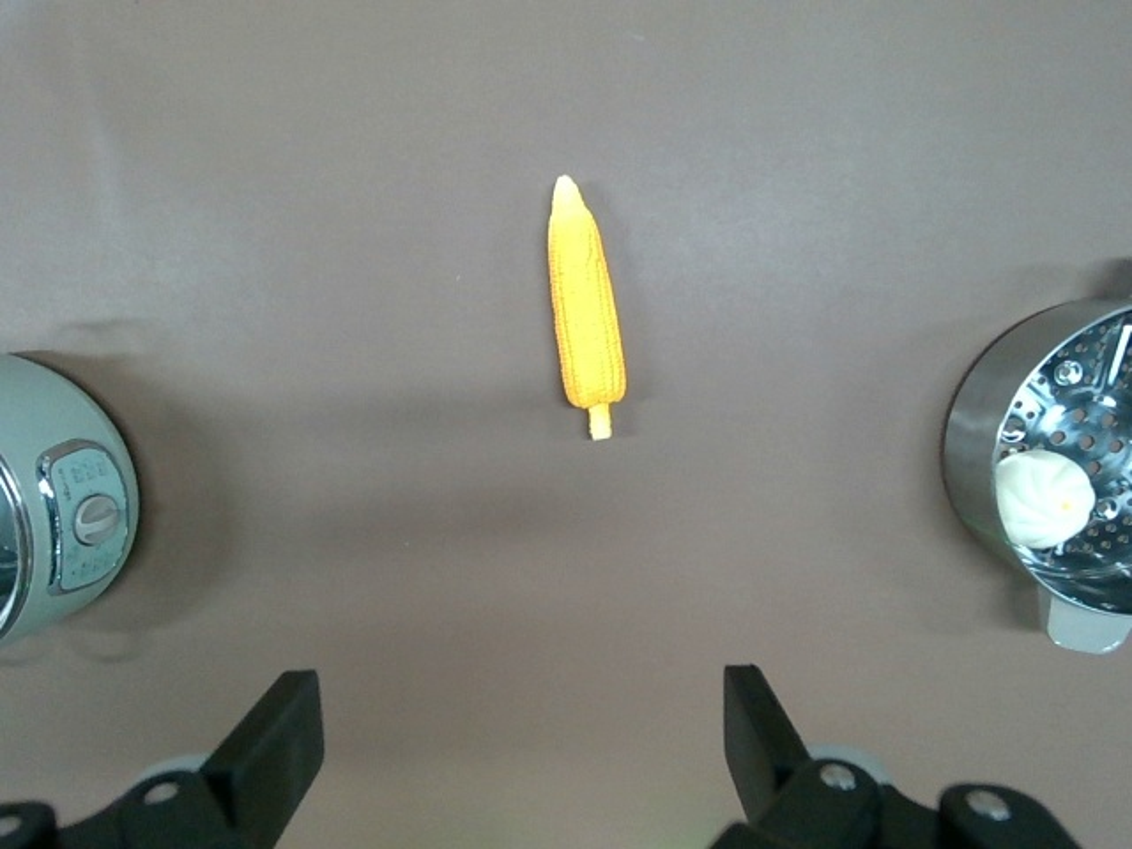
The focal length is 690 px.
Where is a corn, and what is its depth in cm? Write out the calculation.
Location: (588, 331)
Endpoints: (565, 175), (602, 438)
Apparent span = √((602 − 565)² + (438 − 175)²) = 266 px
Physical span ≈ 20.8 cm
Depth = focal length × physical span / apparent span = 690 × 20.8 / 266 = 54.0 cm
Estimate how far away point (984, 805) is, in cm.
9.4
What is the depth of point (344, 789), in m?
0.662
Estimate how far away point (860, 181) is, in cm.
53.7
